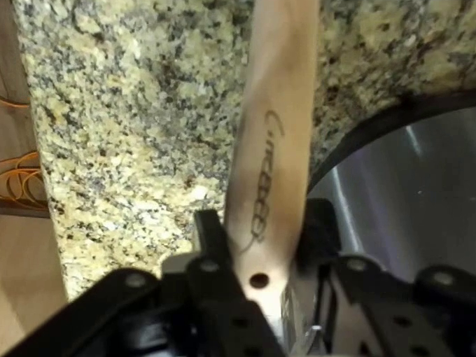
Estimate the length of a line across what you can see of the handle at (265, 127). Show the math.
True size ≈ 2.1 cm
Opposite edges: (240, 124), (311, 134)
Apparent size = √((311 − 240)² + (134 − 124)²) = 72 px
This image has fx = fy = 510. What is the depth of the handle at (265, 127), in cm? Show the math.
Depth = focal length × true size ÷ apparent size = 510 × 2.1 ÷ 72 = 14.9 cm
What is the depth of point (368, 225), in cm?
29.4
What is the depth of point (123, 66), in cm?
35.2
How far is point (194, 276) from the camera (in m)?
0.124
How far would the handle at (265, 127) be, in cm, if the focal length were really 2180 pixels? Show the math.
Depth = focal length × true size ÷ apparent size = 2180 × 2.1 ÷ 72 = 63.6 cm
